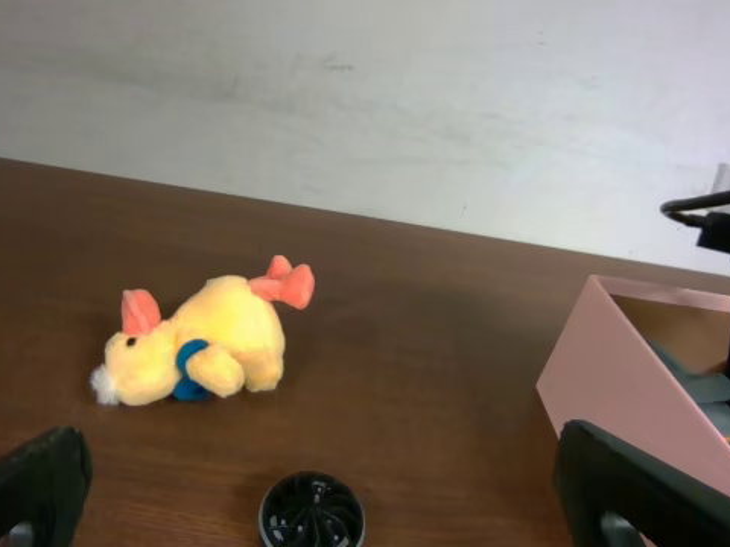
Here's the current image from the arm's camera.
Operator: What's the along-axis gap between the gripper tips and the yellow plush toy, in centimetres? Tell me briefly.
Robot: The yellow plush toy is 17.7 cm ahead.
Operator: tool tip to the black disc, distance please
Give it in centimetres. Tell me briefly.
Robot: Around 16.3 cm, I'd say.
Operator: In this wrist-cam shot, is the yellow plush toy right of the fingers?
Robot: No
